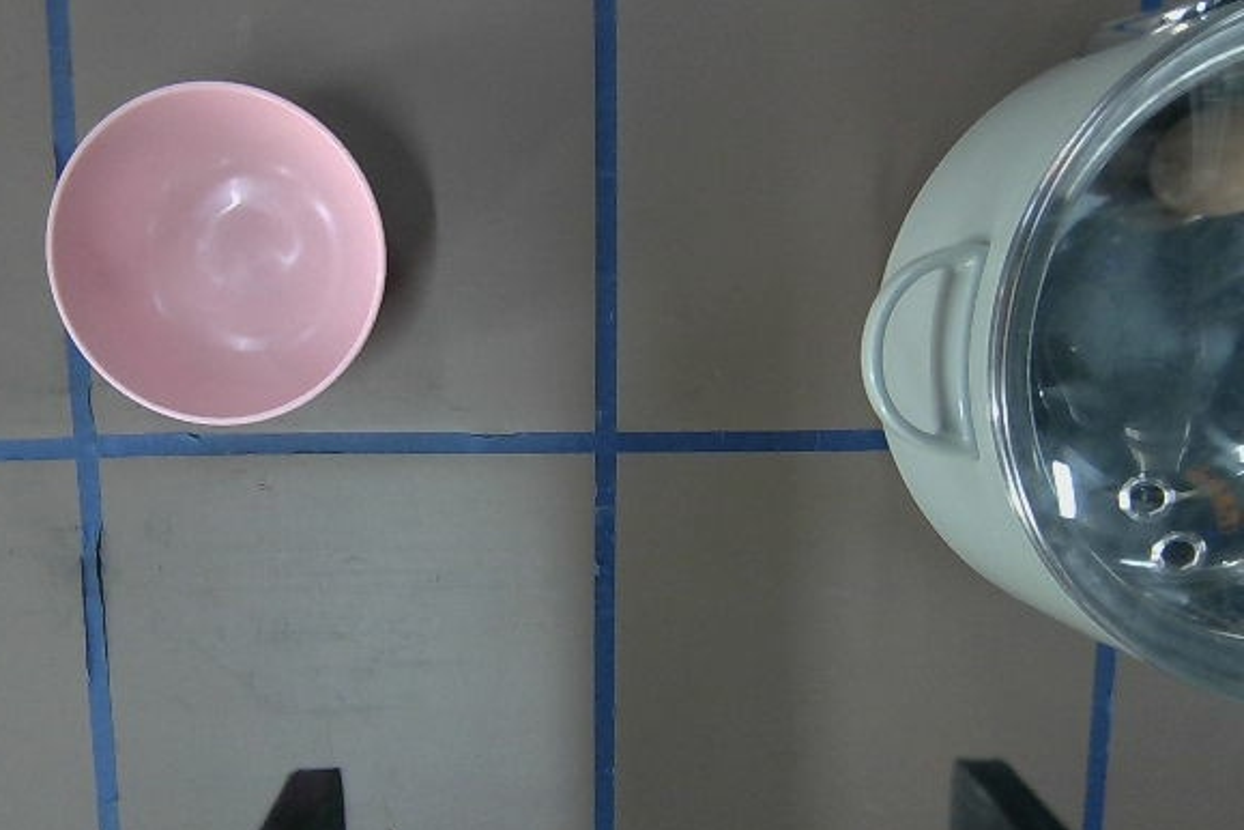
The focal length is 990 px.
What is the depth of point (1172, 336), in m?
0.413
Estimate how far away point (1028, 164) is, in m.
0.330
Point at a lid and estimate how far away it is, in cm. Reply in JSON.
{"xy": [1118, 340], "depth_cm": 41.5}
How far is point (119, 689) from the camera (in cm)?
47.3
